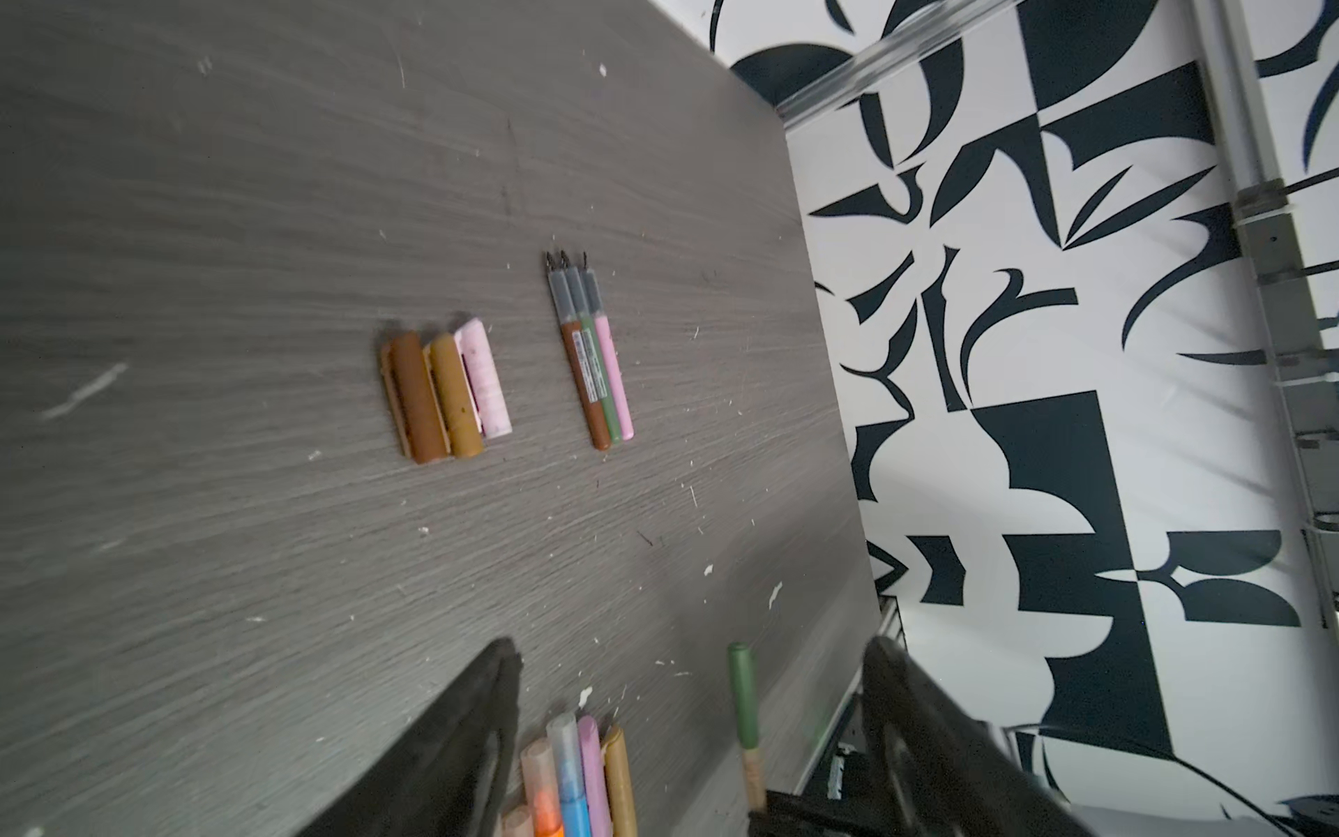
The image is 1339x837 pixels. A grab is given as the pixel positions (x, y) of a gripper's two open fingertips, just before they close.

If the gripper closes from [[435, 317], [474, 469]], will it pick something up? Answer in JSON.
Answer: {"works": true}

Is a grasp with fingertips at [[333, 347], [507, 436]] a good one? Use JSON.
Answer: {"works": false, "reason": "slips"}

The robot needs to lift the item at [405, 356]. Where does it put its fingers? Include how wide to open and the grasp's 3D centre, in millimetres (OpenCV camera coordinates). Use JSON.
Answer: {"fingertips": [[362, 411], [507, 382]], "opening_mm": 73, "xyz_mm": [-121, -3, 233]}

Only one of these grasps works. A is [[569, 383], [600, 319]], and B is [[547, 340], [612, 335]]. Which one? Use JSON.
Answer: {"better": "B", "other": "slips"}

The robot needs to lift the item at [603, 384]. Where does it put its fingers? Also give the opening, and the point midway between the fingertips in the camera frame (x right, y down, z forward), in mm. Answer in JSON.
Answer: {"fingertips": [[540, 366], [626, 352]], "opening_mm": 78, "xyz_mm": [-66, -26, 313]}

